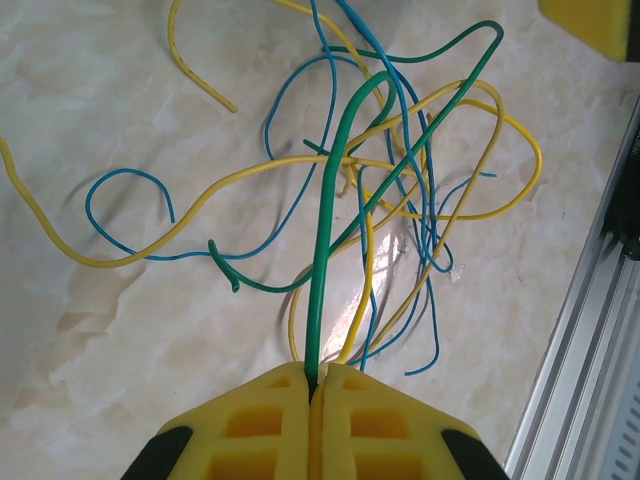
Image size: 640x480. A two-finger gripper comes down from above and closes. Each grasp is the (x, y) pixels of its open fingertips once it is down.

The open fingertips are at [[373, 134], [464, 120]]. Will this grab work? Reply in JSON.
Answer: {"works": false, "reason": "blocked"}

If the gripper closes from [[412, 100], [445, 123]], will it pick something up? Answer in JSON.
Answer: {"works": true}

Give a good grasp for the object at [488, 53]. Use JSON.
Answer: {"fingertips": [[407, 107], [438, 135]]}

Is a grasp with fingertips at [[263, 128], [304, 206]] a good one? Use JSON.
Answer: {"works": true}

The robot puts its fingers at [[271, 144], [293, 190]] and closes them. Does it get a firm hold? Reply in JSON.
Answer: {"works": true}

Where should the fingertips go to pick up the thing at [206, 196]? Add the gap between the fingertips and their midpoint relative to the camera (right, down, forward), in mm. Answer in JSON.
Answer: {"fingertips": [[241, 150], [260, 196]], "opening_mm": 27, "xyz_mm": [-34, -38, 216]}

